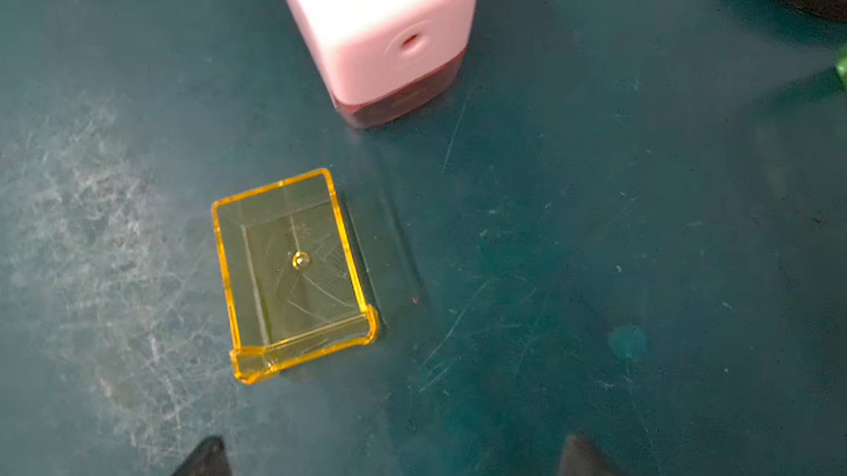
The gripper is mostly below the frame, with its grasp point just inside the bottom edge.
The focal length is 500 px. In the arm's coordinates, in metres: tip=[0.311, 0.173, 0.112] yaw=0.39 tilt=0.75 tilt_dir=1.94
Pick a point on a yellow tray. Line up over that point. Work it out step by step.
Yellow tray: pixel (295, 272)
Spot straight below the gripper: (380, 403)
Error right in the image ≈ -0.034 m
Error up in the image ≈ 0.046 m
Image right, in the arm's axes = (cos(yaw), sin(yaw)) = (cos(0.39), sin(0.39)) = (0.925, 0.380)
Image up, in the arm's axes = (-sin(yaw), cos(yaw)) = (-0.380, 0.925)
Move = error right · image right + error up · image up = -0.034 · (0.925, 0.380) + 0.046 · (-0.380, 0.925) = (-0.049, 0.030) m
Target = tip + move = (0.311, 0.173) + (-0.049, 0.030) = (0.262, 0.203) m
Distance to move = √((-0.049)² + 0.030²) = 0.057 m
Lined up already (within 0.02 m)? 0.057 ≥ 0.02, so no
